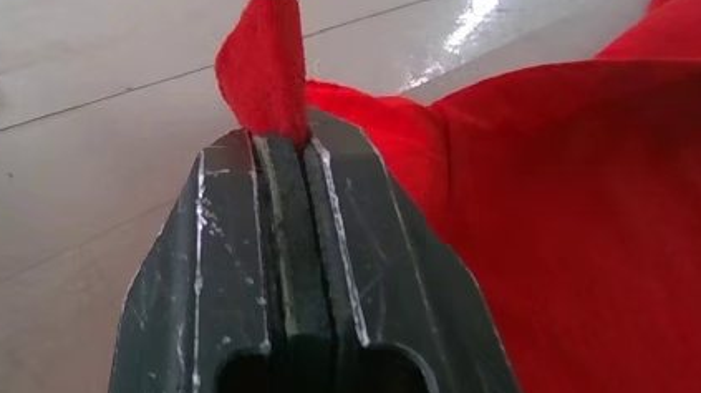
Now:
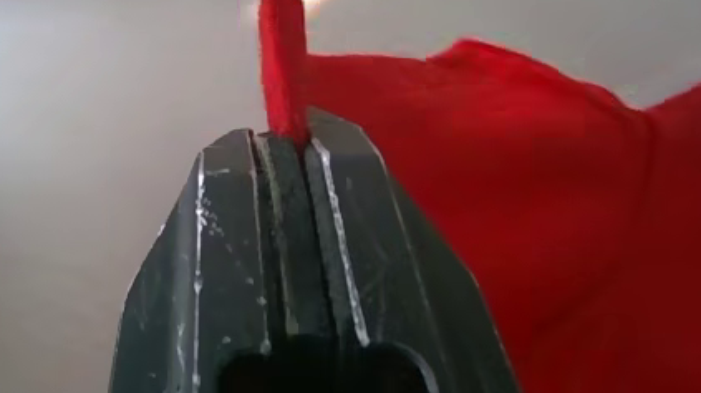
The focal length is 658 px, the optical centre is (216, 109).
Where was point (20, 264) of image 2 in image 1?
out of view
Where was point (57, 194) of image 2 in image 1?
out of view
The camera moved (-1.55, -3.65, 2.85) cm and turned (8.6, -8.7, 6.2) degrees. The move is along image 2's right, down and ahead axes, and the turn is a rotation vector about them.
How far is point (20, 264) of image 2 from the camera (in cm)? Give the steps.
Match in image 1: out of view, so can't triangulate
Estimated depth ≈ 17.3 cm
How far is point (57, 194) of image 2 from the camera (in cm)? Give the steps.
Match in image 1: out of view, so can't triangulate
Estimated depth ≈ 19.2 cm
